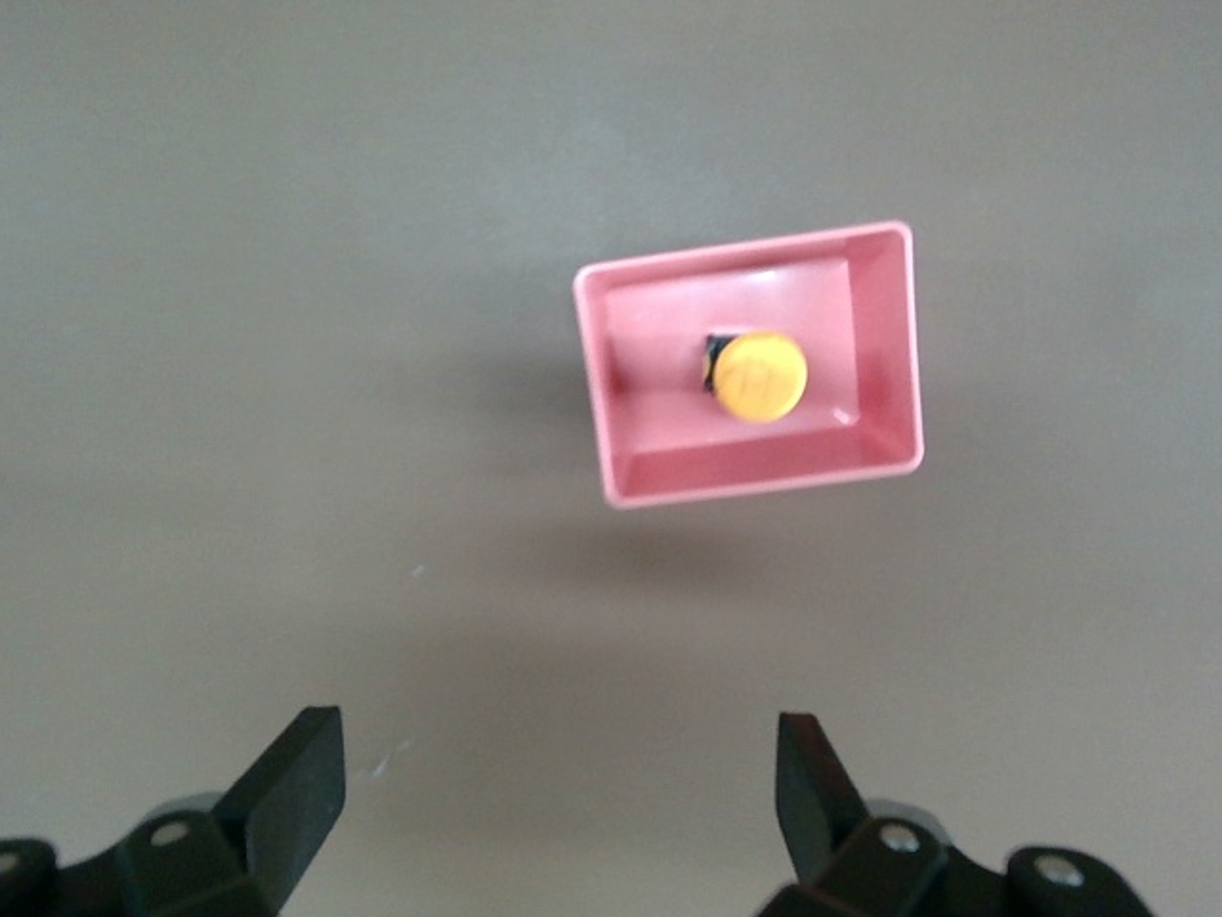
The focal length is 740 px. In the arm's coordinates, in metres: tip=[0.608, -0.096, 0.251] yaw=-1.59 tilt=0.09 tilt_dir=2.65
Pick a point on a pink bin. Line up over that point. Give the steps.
Pink bin: pixel (631, 430)
Where the gripper would land: (610, 480)
Offset right in the image ≈ 0.011 m
Offset up in the image ≈ 0.028 m
Image right, in the arm's axes = (cos(yaw), sin(yaw)) = (cos(-1.59), sin(-1.59)) = (-0.019, -1.000)
Image up, in the arm's axes = (-sin(yaw), cos(yaw)) = (1.000, -0.019)
Move = offset right × image right + offset up × image up = 0.011 × (-0.019, -1.000) + 0.028 × (1.000, -0.019) = (0.028, -0.012) m
New position = tip + move = (0.608, -0.096) + (0.028, -0.012) = (0.636, -0.108) m
Distance to move = √(0.028² + (-0.012)²) = 0.030 m
Already lined up (within 0.02 m)? 0.030 ≥ 0.02, so no
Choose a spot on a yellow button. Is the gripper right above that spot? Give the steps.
Yellow button: pixel (758, 375)
Where the gripper would land: (610, 480)
Offset right in the image ≈ 0.068 m
Offset up in the image ≈ 0.064 m
Image right, in the arm's axes = (cos(yaw), sin(yaw)) = (cos(-1.59), sin(-1.59)) = (-0.019, -1.000)
Image up, in the arm's axes = (-sin(yaw), cos(yaw)) = (1.000, -0.019)
Move = offset right × image right + offset up × image up = 0.068 × (-0.019, -1.000) + 0.064 × (1.000, -0.019) = (0.063, -0.069) m
New position = tip + move = (0.608, -0.096) + (0.063, -0.069) = (0.671, -0.165) m
Distance to move = √(0.063² + (-0.069)²) = 0.093 m
Lined up (within 0.02 m)? 0.093 ≥ 0.02, so no
